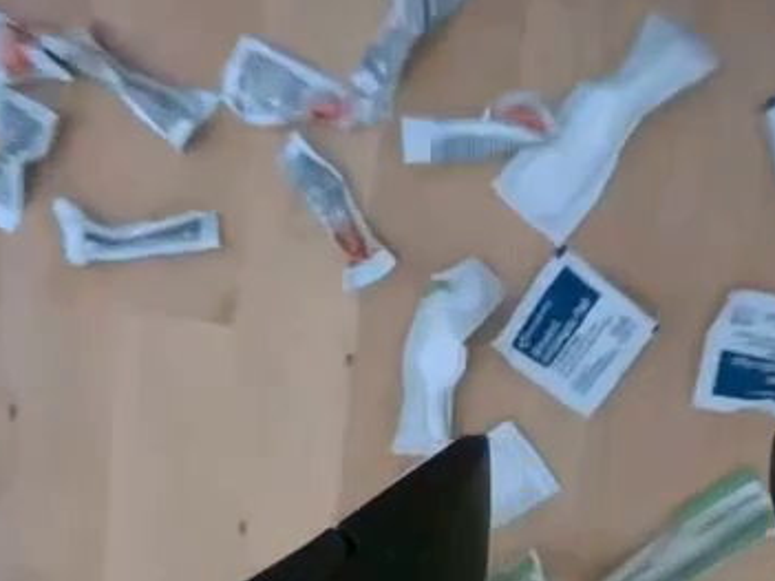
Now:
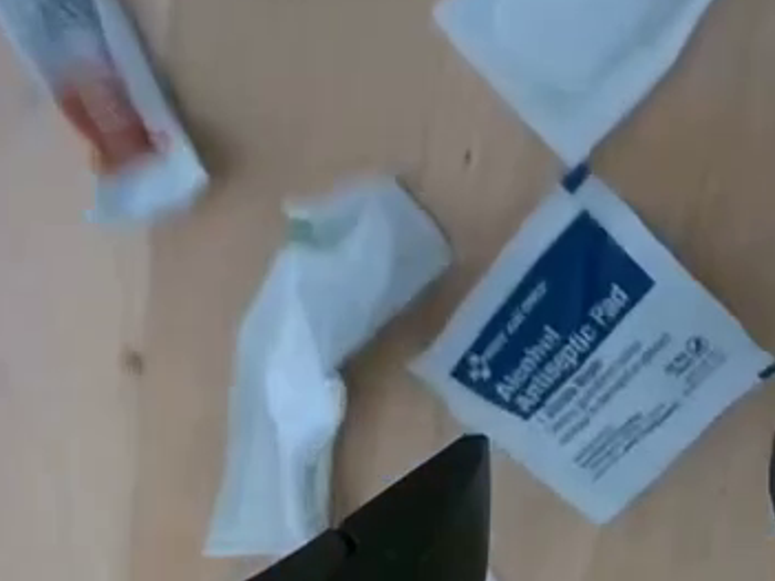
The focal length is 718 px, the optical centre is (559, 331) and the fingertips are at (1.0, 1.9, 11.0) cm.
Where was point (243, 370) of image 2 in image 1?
[408, 356]
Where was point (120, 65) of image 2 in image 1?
[355, 220]
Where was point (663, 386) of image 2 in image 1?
[610, 342]
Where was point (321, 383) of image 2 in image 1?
[454, 353]
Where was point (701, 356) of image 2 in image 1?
[625, 326]
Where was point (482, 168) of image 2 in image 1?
[518, 251]
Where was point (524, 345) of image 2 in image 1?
[544, 329]
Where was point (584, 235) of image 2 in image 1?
[566, 276]
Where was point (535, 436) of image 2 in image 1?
[552, 375]
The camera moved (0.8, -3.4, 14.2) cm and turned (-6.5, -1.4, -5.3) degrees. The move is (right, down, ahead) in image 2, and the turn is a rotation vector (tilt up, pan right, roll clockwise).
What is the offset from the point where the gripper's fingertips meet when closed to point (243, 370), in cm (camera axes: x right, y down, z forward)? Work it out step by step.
Match in image 1: (408, 356)
Lens distortion: small
With the camera's turn undone = (408, 356) rotated by (6.5, 1.4, 5.3) degrees = (428, 261)
Disparity in x = 428 - 243 = 185 px
Pixels from centre = 428 - 559 = -131 px
Depth = (focal length × move right - pixels from centre × move ahead) / disparity = (718 × 0.8 - (-131) × 14.2) / 185 = (574.4 - (-1860.2)) / 185 = 2434.6 / 185 = 13.2 cm
Right of the camera = (x - centre x) × depth / focal length = (243 - 559) × 13.2 / 718 = -5.8 cm
Down from the camera = (y - centre y) × depth / focal length = (370 - 331) × 13.2 / 718 = 0.7 cm
From the fingertips = (right, down, depth) - fingertips = (-5.8, 0.7, 13.2) - (1.0, 1.9, 11.0) = (-6.8, -1.2, 2.2) cm
If I closed now, would that point be between the fingertips? no
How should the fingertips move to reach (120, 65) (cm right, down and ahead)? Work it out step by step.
Match in image 1: (355, 220)
Lens distortion: small
With the camera's turn undone = (355, 220) rotated by (6.5, 1.4, 5.3) degrees = (384, 118)
Disparity in x = 384 - 120 = 264 px
Pixels from centre = 384 - 559 = -175 px
Depth = (focal length × move right - pixels from centre × move ahead) / disparity = (718 × 0.8 - (-175) × 14.2) / 264 = (574.4 - (-2485)) / 264 = 3059.4 / 264 = 11.6 cm
Right of the camera = (x - centre x) × depth / focal length = (120 - 559) × 11.6 / 718 = -7.1 cm
Down from the camera = (y - centre y) × depth / focal length = (65 - 331) × 11.6 / 718 = -4.3 cm
From the fingertips = (right, down, depth) - fingertips = (-7.1, -4.3, 11.6) - (1.0, 1.9, 11.0) = (-8.1, -6.2, 0.6) cm
If I closed now, would that point be between the fingertips? no
